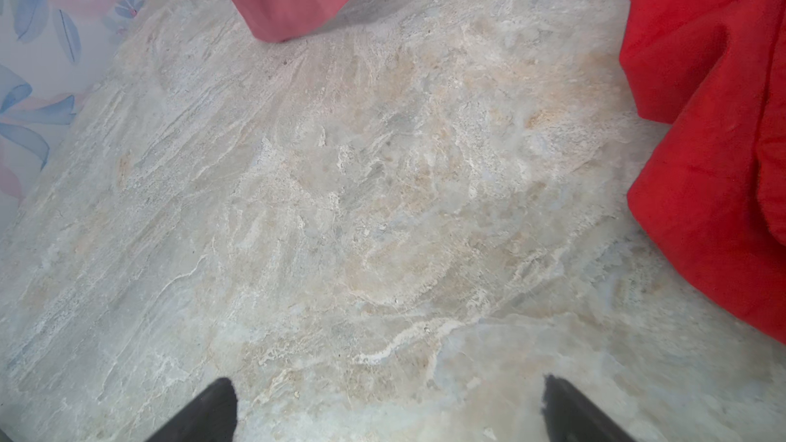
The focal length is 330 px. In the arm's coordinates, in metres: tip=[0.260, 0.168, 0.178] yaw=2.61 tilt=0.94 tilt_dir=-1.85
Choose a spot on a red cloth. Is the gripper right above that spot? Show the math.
Red cloth: at (757, 120)
Going straight down, the gripper lands at: (462, 379)
Offset right in the picture ≈ 0.190 m
Offset up in the picture ≈ 0.129 m
Picture right, in the arm's axes = (cos(yaw), sin(yaw)) = (cos(2.61), sin(2.61)) = (-0.862, 0.507)
Picture up, in the arm's axes = (-sin(yaw), cos(yaw)) = (-0.507, -0.862)
Move = offset right * picture right + offset up * picture up = 0.190 * (-0.862, 0.507) + 0.129 * (-0.507, -0.862) = (-0.229, -0.015) m
Goal = tip + move = (0.260, 0.168) + (-0.229, -0.015) = (0.031, 0.153) m
Length of the move = sqrt((-0.229)^2 + (-0.015)^2) = 0.229 m
Lined up (within 0.02 m)? 0.229 >= 0.02, so no
